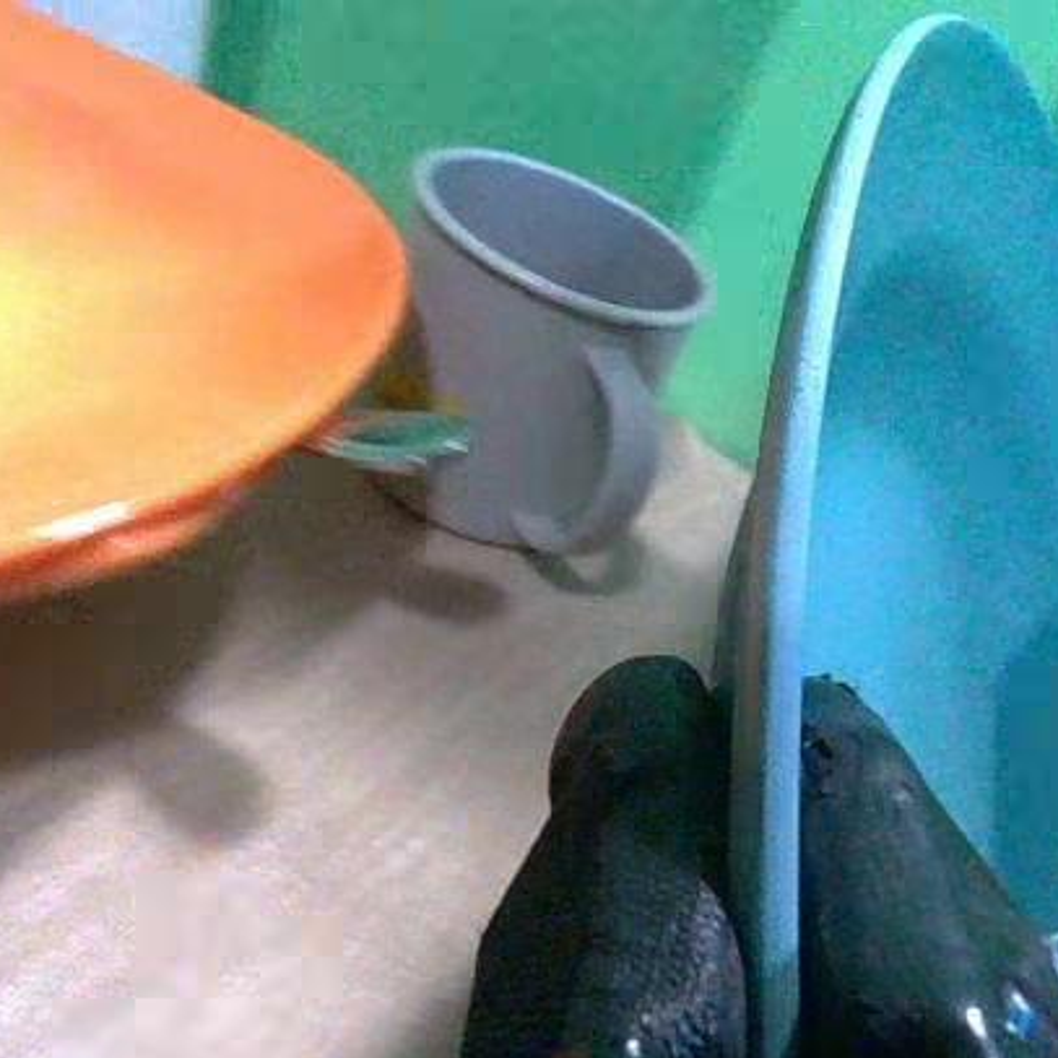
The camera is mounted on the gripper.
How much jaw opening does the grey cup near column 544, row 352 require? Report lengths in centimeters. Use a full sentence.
To grasp the grey cup near column 544, row 352, the gripper must open about 6.4 cm.
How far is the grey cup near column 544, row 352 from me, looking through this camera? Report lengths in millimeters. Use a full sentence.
Along the camera's viewing axis, the grey cup near column 544, row 352 is 248 mm out.
